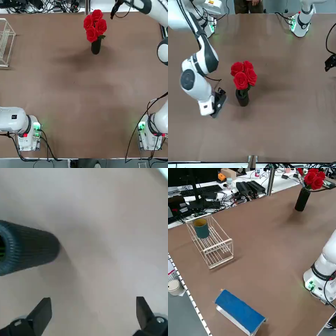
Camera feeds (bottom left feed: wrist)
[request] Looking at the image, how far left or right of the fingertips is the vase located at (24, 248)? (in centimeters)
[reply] About 13.6 centimeters to the left.
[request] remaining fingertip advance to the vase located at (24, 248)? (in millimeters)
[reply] About 112 millimeters, forward only.
